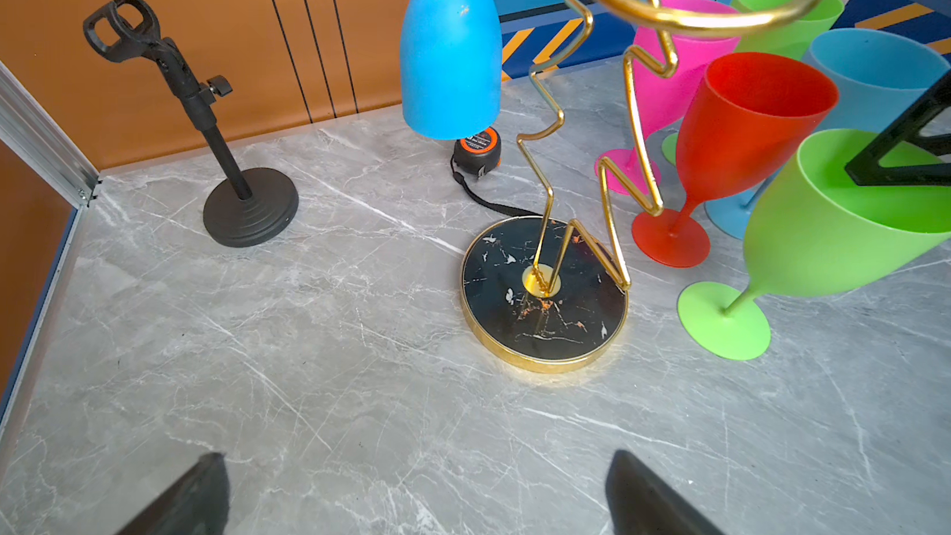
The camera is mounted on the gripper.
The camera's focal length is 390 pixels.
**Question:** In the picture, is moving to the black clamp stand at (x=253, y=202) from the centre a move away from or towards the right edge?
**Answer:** Away from.

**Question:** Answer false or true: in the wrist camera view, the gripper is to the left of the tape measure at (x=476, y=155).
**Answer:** True.

